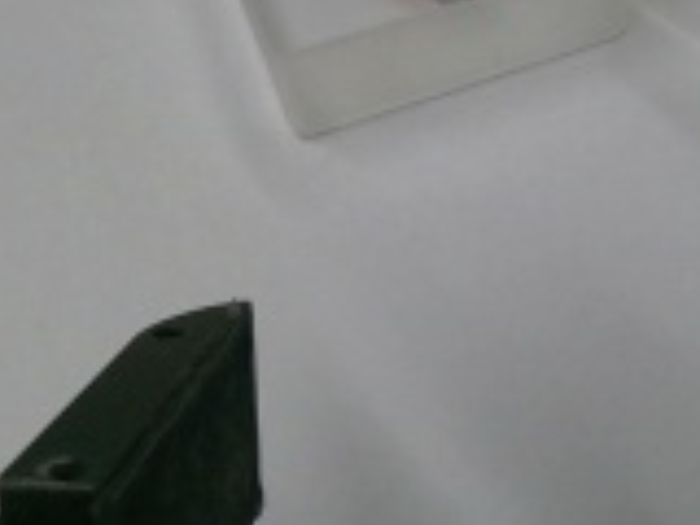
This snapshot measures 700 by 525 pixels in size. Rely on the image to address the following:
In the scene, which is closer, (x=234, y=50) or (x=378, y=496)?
(x=378, y=496)

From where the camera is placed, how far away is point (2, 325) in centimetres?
16.5

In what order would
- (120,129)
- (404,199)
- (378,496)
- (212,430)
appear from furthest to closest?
(120,129) > (404,199) > (378,496) > (212,430)

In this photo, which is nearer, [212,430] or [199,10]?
[212,430]

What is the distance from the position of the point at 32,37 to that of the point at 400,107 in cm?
8.6

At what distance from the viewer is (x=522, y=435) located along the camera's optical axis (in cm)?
13.4

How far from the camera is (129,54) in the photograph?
205 mm

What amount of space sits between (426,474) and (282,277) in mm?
44

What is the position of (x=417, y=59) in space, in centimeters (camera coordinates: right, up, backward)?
(1.3, 3.7, -17.5)

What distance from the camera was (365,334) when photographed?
0.491 ft

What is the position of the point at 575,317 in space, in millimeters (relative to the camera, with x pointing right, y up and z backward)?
(35, -8, -144)

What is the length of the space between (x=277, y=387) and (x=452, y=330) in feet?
0.09

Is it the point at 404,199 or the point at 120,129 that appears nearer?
the point at 404,199

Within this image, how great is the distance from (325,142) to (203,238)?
0.03 m

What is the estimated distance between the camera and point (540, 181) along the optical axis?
163 millimetres

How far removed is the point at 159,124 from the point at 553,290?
0.09m

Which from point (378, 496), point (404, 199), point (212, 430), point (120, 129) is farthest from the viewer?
point (120, 129)

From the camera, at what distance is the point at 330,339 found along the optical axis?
0.15 m

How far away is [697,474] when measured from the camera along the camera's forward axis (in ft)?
0.41

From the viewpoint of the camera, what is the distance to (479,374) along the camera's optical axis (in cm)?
14.1

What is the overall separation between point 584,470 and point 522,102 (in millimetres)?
75

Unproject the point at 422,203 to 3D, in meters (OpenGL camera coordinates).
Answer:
(0.013, 0.010, -0.164)

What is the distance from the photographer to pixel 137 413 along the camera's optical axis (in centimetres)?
7.7
